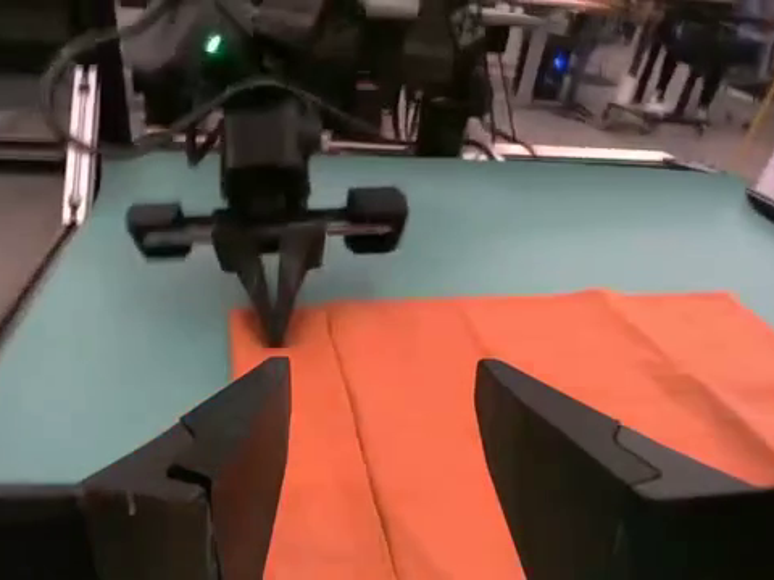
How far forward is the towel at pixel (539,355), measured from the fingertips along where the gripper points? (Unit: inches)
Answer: 8.9in
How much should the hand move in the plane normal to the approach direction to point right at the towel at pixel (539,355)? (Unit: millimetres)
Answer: right by 134mm and down by 111mm
